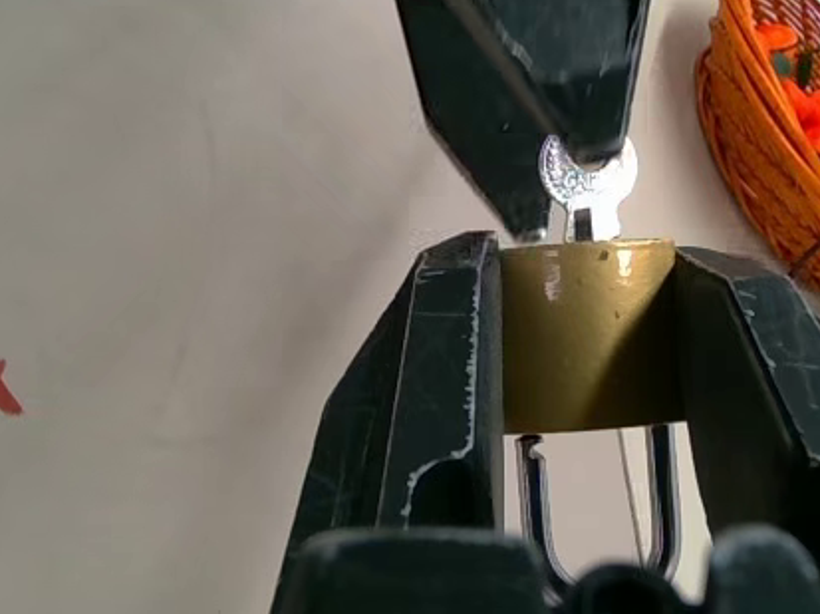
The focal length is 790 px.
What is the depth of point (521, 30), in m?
0.085
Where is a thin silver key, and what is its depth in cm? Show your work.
Pixel: (590, 193)
Edge pixels: (546, 188), (630, 188)
Size in pixels = 630 - 546 = 84 px
Physical size ~ 1.1 cm
Distance = focal length * physical size / size in pixels = 790 * 1.1 / 84 = 10.3 cm
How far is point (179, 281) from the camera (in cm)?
21.3
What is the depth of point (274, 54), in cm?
26.7
